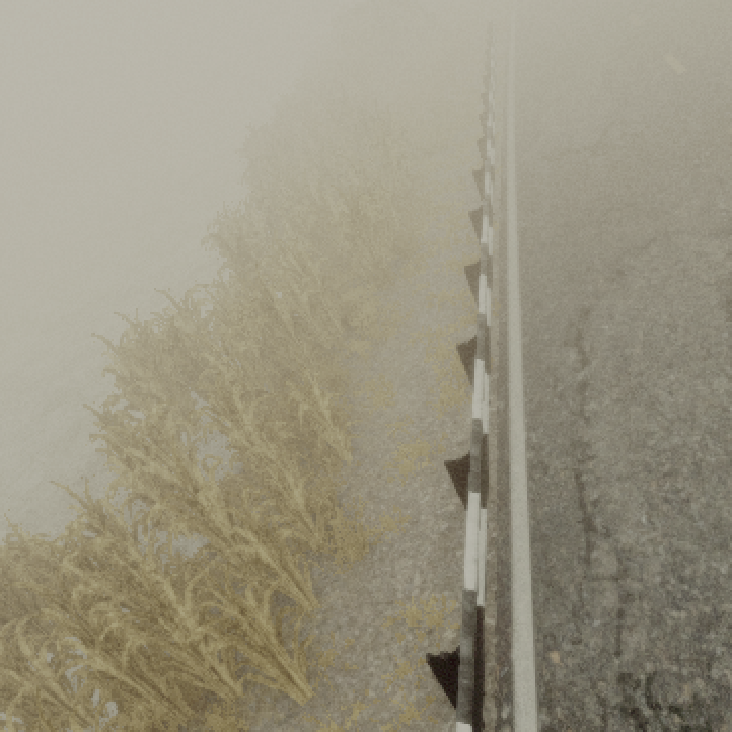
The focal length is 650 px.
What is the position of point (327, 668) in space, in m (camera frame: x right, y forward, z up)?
(-0.36, 5.81, -2.78)

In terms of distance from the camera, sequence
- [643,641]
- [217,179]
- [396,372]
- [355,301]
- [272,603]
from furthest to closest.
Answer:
[217,179] > [355,301] > [396,372] > [272,603] > [643,641]

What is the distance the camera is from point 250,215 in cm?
1563

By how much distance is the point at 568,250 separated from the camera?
10.1 meters

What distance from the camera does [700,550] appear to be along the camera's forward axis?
16.8 feet

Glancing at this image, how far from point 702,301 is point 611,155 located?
5.66 m

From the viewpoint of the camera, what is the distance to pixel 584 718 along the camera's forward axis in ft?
14.6

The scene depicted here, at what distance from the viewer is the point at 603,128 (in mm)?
13685

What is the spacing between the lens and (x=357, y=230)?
1184 centimetres

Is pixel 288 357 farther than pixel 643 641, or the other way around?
pixel 288 357

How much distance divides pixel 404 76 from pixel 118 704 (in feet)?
97.8

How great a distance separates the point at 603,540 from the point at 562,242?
19.7 ft

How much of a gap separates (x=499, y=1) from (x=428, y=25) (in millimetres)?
4710

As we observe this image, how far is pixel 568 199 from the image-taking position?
11.6 m

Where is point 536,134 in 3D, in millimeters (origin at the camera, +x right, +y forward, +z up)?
(3829, 15357, 5228)

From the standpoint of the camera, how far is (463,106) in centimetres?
2131

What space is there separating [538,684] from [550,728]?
1.13 feet

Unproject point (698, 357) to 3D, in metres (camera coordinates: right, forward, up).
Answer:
(3.41, 6.94, 0.06)

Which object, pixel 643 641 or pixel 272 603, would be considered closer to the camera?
pixel 643 641

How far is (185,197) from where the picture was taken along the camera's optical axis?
31.9 m

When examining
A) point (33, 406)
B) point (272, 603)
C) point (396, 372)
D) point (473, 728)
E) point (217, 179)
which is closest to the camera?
point (473, 728)

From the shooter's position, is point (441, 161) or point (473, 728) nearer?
point (473, 728)
